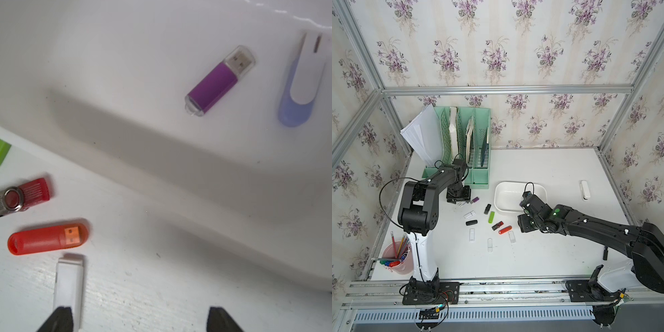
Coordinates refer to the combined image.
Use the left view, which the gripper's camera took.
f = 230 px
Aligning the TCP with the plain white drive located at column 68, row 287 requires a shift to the left.
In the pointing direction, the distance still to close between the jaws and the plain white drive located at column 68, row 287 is 57 millimeters.
